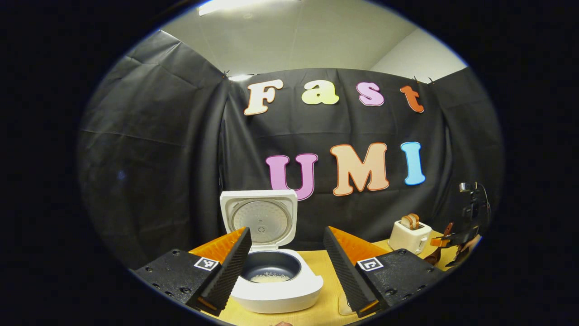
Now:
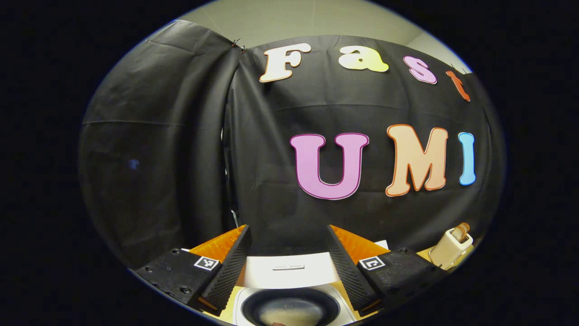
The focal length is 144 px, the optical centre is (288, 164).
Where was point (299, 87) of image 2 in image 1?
[271, 120]
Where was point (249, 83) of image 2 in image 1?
[236, 114]
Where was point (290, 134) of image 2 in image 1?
[265, 155]
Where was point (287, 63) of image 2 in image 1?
[264, 99]
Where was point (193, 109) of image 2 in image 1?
[198, 136]
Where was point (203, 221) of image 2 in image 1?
[205, 216]
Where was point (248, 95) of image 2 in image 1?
[235, 124]
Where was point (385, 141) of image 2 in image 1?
[330, 157]
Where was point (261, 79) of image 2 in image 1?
[245, 113]
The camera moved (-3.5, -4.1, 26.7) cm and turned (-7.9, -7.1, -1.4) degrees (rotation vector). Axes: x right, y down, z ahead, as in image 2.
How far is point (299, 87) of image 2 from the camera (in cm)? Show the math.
Match in image 1: (271, 120)
Lens distortion: too large to triangulate
Depth by eye ≈ 56.1 cm
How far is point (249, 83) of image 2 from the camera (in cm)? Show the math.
Match in image 1: (236, 114)
Lens distortion: too large to triangulate
Depth by eye ≈ 62.3 cm
